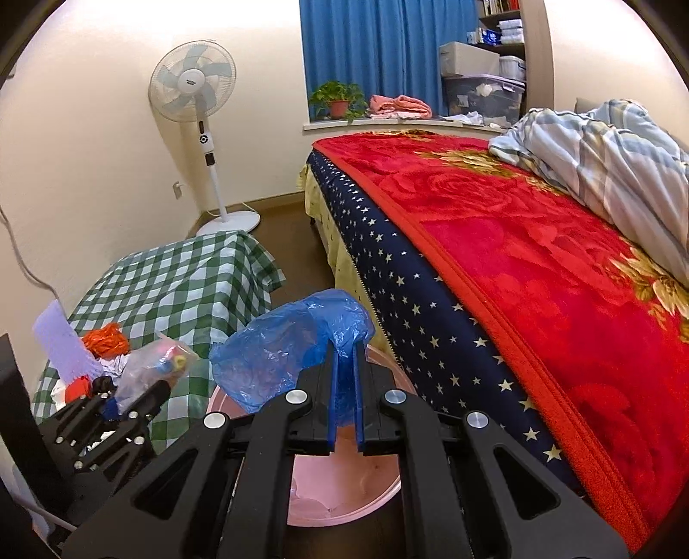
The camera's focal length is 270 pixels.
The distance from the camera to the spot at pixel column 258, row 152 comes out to 136.2 cm.
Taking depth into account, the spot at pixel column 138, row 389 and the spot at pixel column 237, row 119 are 152.1 cm apart.
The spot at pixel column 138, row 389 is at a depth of 14.9 cm.
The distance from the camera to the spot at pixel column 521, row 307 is 17.3 cm.
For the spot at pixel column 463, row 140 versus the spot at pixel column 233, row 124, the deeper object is the spot at pixel column 233, row 124.
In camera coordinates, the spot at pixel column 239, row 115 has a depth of 119.0 cm.
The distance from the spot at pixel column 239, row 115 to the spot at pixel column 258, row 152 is 26.3 cm.
